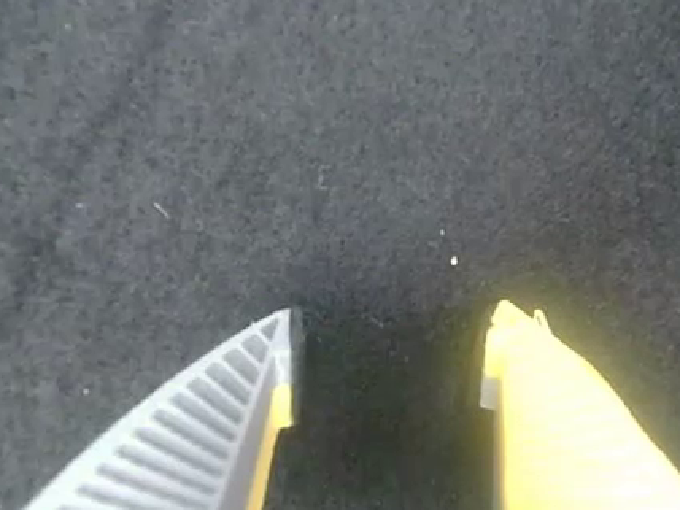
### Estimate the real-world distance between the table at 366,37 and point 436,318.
0.055 metres

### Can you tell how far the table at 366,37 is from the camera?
0.132 metres

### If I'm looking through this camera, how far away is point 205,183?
0.139 metres

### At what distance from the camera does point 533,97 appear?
0.133 metres

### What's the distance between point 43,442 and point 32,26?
0.081 metres

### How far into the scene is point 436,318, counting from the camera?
0.141 metres

